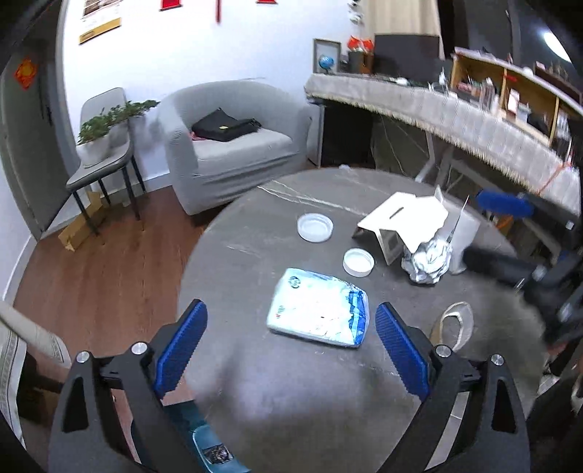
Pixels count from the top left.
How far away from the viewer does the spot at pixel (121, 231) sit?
about 1.056 meters

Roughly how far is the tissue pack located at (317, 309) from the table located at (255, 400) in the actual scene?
about 0.084 meters

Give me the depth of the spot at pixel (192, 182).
about 0.870 meters

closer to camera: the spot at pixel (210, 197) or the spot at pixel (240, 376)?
the spot at pixel (240, 376)

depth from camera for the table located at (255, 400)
about 0.127 meters

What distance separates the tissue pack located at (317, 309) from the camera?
about 0.165 meters

